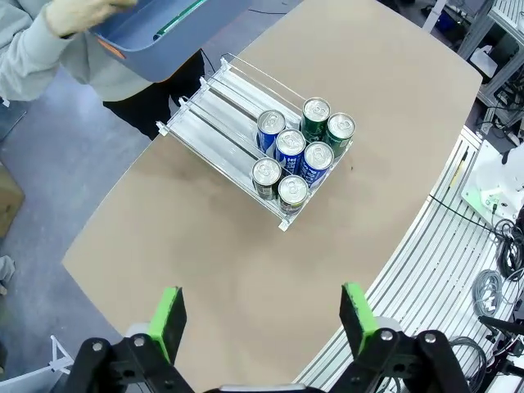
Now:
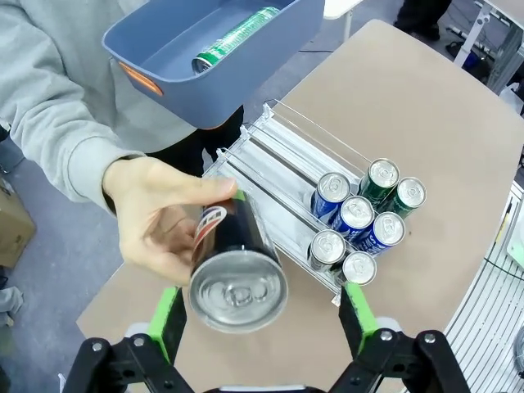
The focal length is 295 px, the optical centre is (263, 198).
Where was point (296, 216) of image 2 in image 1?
[247, 153]
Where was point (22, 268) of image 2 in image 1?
[13, 236]
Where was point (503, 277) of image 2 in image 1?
[458, 221]
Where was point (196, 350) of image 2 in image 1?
[163, 274]
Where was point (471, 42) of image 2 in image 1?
[441, 4]
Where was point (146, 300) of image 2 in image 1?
[121, 233]
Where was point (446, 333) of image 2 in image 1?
[399, 269]
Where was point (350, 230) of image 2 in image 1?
[286, 158]
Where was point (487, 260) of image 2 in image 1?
[440, 203]
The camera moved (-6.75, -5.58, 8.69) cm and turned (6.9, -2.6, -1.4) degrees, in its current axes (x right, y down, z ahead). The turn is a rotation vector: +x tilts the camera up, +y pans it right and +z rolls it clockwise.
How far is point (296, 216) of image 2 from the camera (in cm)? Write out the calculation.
Same point in image 1: (247, 153)
Lens distortion: small
With the camera's turn undone = (247, 153) rotated by (-6.9, 2.6, 1.4) degrees = (261, 189)
Shift in x = 261 - 296 = -35 px
Pixels from centre = 261 - 263 = -2 px
Depth = (focal length * move right - pixels from centre * move ahead) / shift = (295 * (-6.75) - (-2) * 8.69) / (-35) = (-1991.25 - (-17.38)) / (-35) = -1973.87 / (-35) = 56.4 cm
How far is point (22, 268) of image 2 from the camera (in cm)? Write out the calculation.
Same point in image 1: (13, 236)
Lens distortion: too large to triangulate
Depth by eye: about 145.6 cm
